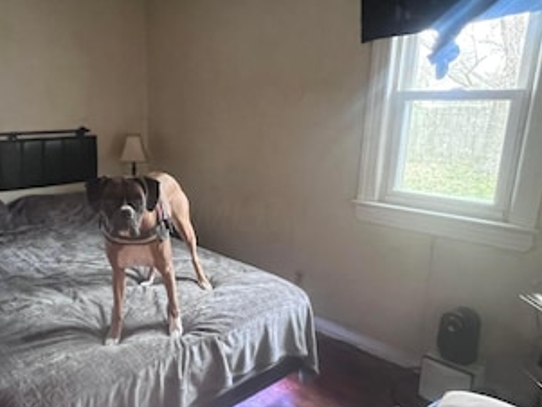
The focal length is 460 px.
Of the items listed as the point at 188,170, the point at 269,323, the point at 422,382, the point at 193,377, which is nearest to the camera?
the point at 193,377

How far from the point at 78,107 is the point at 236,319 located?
8.13ft

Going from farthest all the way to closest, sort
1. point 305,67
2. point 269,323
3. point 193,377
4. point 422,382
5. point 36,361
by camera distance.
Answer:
point 305,67, point 422,382, point 269,323, point 193,377, point 36,361

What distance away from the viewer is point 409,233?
2.82 m

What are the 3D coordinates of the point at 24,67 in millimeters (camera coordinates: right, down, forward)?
(-1889, -1037, 3172)

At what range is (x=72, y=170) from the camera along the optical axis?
3.58 m

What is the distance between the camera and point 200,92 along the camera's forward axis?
3.68 meters

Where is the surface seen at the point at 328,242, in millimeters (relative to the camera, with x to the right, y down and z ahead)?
(320, 259, 3140)

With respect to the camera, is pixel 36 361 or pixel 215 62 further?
pixel 215 62

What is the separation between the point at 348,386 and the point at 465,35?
193 cm

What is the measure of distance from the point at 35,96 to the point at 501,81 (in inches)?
119

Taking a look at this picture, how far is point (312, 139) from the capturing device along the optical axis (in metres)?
3.12

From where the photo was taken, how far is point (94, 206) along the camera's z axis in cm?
185

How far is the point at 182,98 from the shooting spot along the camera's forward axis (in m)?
3.81

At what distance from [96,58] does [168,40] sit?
2.07 feet

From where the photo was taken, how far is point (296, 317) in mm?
2362

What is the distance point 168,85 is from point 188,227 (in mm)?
2033

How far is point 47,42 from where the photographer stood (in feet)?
10.8

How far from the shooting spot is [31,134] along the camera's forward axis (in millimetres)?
3294

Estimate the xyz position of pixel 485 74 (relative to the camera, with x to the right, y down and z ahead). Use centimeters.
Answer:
(99, -63, 258)

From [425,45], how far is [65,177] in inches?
107

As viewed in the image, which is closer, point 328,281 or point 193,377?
point 193,377

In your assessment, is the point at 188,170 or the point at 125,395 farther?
the point at 188,170
